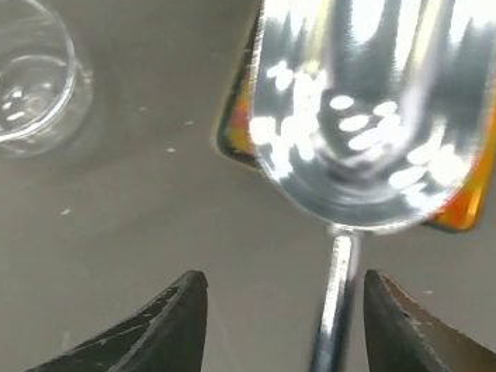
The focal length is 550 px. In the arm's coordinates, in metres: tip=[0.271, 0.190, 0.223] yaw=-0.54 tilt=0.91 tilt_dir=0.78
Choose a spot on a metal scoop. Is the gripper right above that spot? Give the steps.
Metal scoop: at (385, 31)
Going straight down, the gripper lands at: (186, 242)
Gap right in the picture ~ 0.017 m
Gap up in the picture ~ 0.063 m
Picture right, in the arm's axes = (cos(yaw), sin(yaw)) = (cos(-0.54), sin(-0.54)) = (0.858, -0.514)
Picture up, in the arm's axes = (-sin(yaw), cos(yaw)) = (0.514, 0.858)
Move = gap right * picture right + gap up * picture up = 0.017 * (0.858, -0.514) + 0.063 * (0.514, 0.858) = (0.047, 0.045) m
Goal = tip + move = (0.271, 0.190) + (0.047, 0.045) = (0.318, 0.235) m
Distance to move = sqrt(0.047**2 + 0.045**2) = 0.065 m
Lined up (within 0.02 m)? 0.065 >= 0.02, so no
